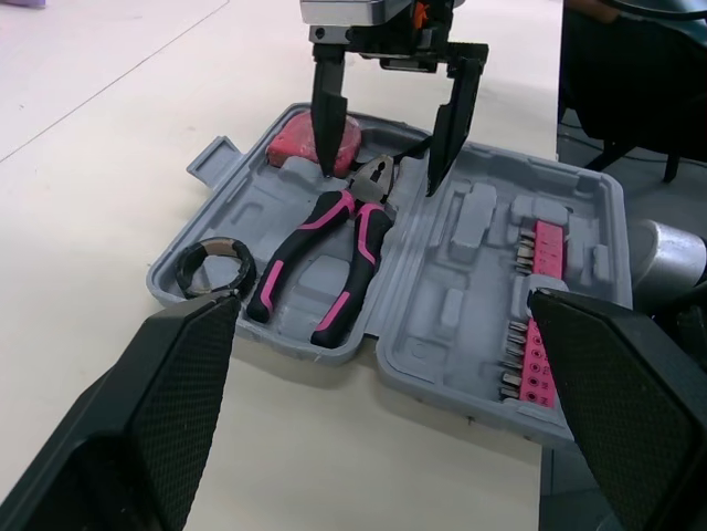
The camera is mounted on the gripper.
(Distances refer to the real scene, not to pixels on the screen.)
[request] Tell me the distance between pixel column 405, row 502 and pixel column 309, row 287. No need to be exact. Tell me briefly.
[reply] Looks like 117 mm.
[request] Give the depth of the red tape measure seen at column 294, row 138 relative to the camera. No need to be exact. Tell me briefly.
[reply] Roughly 306 mm.
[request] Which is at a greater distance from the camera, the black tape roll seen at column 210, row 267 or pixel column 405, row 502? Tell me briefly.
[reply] the black tape roll seen at column 210, row 267
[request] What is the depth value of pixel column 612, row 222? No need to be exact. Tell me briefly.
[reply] 268 mm from the camera.
